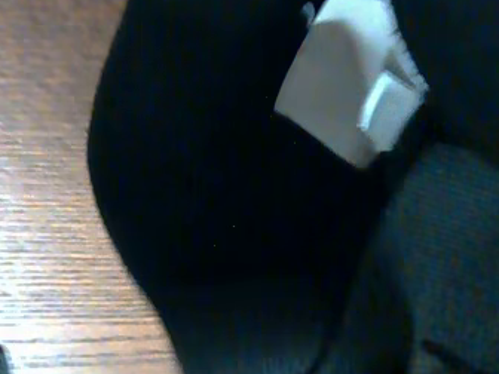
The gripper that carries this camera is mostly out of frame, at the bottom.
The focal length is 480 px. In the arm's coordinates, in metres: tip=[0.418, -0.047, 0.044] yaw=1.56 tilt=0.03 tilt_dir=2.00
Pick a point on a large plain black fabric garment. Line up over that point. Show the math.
Large plain black fabric garment: at (496, 248)
Going straight down, the gripper lands at: (207, 235)
Offset right in the picture ≈ 0.060 m
Offset up in the picture ≈ 0.019 m, ignoring height (the point only appears below the landing spot because of the viewpoint)
Picture right, in the arm's axes = (cos(yaw), sin(yaw)) = (cos(1.56), sin(1.56)) = (0.011, 1.000)
Picture up, in the arm's axes = (-sin(yaw), cos(yaw)) = (-1.000, 0.011)
Move = offset right * picture right + offset up * picture up = 0.060 * (0.011, 1.000) + 0.019 * (-1.000, 0.011) = (-0.018, 0.060) m
New position = tip + move = (0.418, -0.047) + (-0.018, 0.060) = (0.400, 0.013) m
Length of the move = sqrt((-0.018)^2 + 0.060^2) = 0.063 m
Lined up before the move (within 0.02 m)? 0.063 >= 0.02, so no
